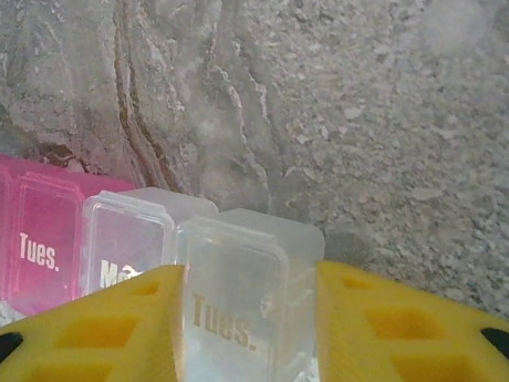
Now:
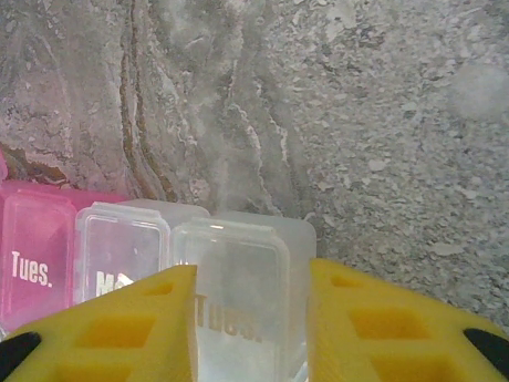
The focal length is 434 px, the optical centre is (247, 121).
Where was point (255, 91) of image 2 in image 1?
[234, 51]
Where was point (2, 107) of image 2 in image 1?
[16, 93]
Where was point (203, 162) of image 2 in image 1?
[190, 126]
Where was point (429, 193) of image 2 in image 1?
[406, 136]
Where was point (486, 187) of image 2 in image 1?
[463, 125]
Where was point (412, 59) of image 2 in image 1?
[382, 0]
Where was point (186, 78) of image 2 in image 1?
[172, 45]
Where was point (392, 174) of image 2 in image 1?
[368, 120]
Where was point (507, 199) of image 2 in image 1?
[485, 136]
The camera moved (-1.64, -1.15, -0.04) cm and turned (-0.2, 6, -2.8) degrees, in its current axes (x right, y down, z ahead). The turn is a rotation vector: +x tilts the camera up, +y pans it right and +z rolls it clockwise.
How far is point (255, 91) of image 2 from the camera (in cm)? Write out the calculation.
Match in image 1: (234, 51)
Lens distortion: small
With the camera's turn undone = (234, 51) rotated by (0.2, -6, 2.8) degrees = (192, 47)
Disparity in x = 192 - 255 = -63 px
Pixels from centre = 192 - 247 = -55 px
Depth = (focal length · move right - pixels from centre · move ahead) / disparity = (434 · (-1.64) - (-55) · (-0.04)) / (-63) = (-711.76 - 2.2) / (-63) = -713.96 / (-63) = 11.3 cm
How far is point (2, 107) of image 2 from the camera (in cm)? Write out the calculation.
Match in image 1: (16, 93)
Lens distortion: small
With the camera's turn undone = (16, 93) rotated by (0.2, -6, 2.8) degrees = (-44, 76)
Disparity in x = -44 - 2 = -46 px
Pixels from centre = -44 - 247 = -291 px
Depth = (focal length · move right - pixels from centre · move ahead) / disparity = (434 · (-1.64) - (-291) · (-0.04)) / (-46) = (-711.76 - 11.64) / (-46) = -723.4 / (-46) = 15.7 cm
